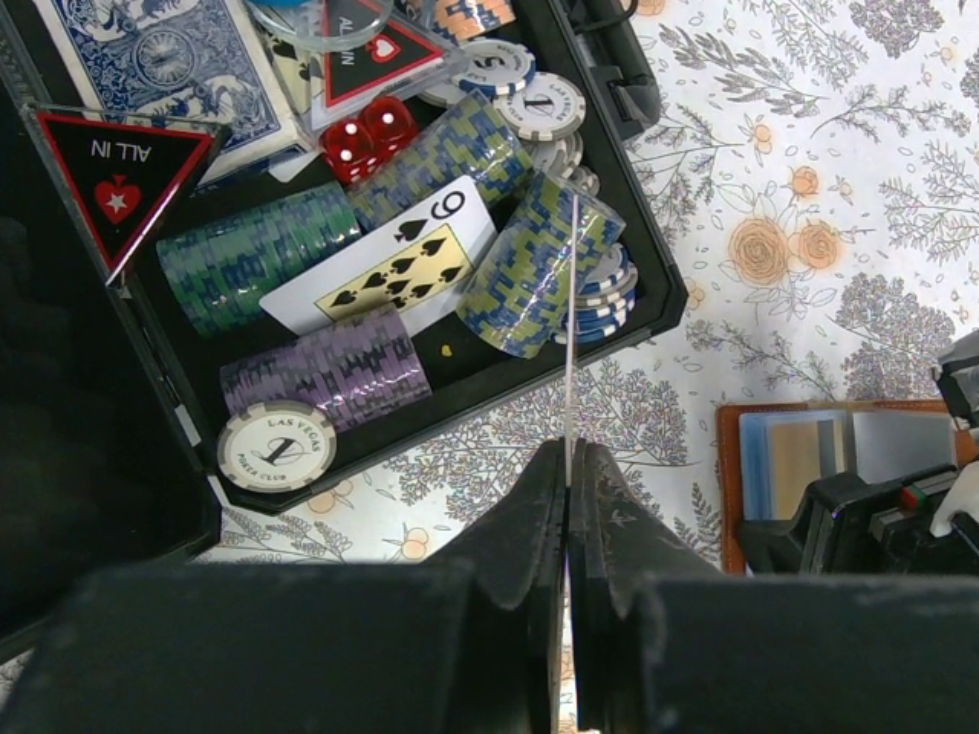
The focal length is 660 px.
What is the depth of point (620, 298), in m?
0.28
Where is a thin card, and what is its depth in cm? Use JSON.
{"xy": [407, 263], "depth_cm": 25.2}
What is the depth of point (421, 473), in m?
0.31
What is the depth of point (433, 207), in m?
0.24
